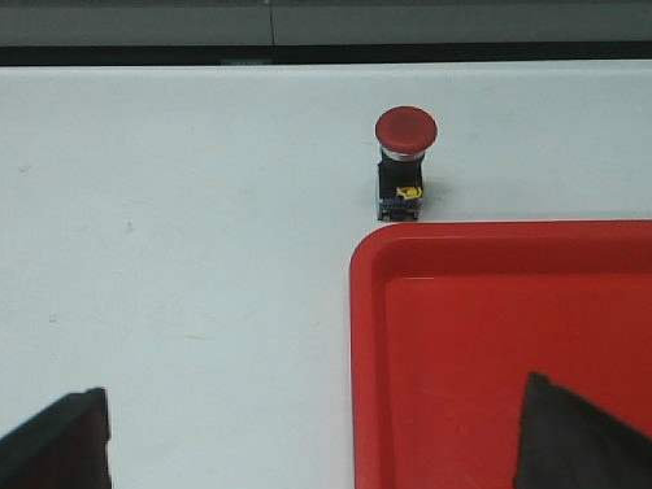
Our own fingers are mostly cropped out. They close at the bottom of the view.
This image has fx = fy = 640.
forward gap from the fingertips along the gripper's axis to the red tray located at (611, 308): 0.28 m
the red button located at (405, 129) distance (gripper tips): 0.31 m
the red tray located at (611, 308) left-right relation to gripper: right
